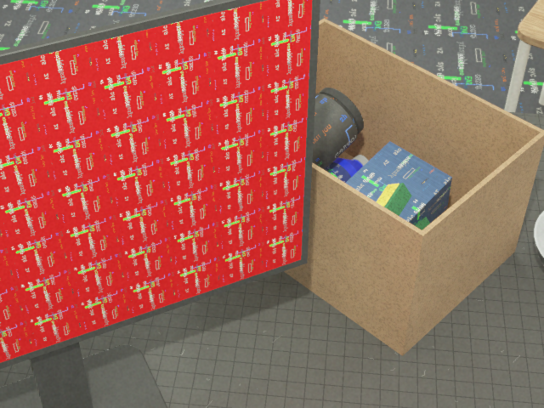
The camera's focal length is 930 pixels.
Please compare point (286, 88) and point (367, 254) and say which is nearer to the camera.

Point (286, 88).

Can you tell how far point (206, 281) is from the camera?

Around 105.0 centimeters.

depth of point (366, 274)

Around 116.3 centimeters.

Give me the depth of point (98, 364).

Around 117.2 centimeters.

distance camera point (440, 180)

Around 124.9 centimeters.

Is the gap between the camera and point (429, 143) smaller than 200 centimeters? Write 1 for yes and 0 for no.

1

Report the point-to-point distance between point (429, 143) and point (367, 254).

Around 27.1 centimeters.

